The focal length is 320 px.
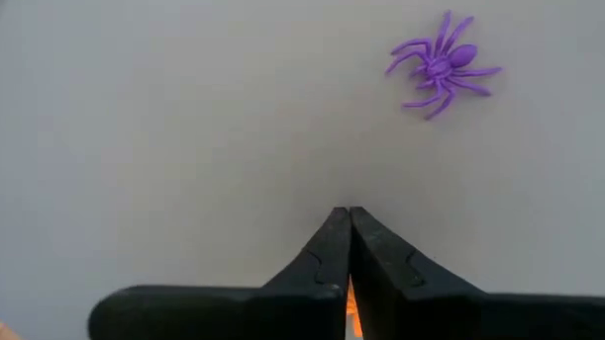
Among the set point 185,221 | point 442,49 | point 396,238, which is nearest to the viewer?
point 396,238

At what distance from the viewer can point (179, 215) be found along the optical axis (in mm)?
123

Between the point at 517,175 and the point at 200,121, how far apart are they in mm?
110

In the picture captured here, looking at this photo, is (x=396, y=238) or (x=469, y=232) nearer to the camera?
(x=396, y=238)

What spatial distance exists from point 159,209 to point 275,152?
0.167 ft

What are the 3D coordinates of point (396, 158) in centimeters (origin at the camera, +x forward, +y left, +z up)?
(10.7, -3.2, 0.4)

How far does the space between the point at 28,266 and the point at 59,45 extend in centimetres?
9.2

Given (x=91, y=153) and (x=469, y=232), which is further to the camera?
(x=91, y=153)

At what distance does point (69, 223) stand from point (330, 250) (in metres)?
0.12

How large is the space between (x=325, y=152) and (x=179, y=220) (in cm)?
6.1

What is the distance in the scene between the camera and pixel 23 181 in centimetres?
13.3

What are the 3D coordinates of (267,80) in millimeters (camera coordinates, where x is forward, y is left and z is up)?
(113, 12, 31)

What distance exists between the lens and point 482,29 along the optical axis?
0.10m

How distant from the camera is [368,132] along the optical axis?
0.355 feet

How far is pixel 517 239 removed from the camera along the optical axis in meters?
0.10

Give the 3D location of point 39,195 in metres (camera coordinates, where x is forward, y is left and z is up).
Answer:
(0.133, 0.108, -0.010)

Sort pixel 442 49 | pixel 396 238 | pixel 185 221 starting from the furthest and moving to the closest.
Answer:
pixel 185 221 → pixel 442 49 → pixel 396 238

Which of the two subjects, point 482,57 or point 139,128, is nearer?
point 482,57

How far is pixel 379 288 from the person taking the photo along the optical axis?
6.9 centimetres

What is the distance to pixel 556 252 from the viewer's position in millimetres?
101

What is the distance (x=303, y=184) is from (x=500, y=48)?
0.08m

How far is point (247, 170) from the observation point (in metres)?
0.12

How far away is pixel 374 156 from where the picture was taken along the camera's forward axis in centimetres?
10.9
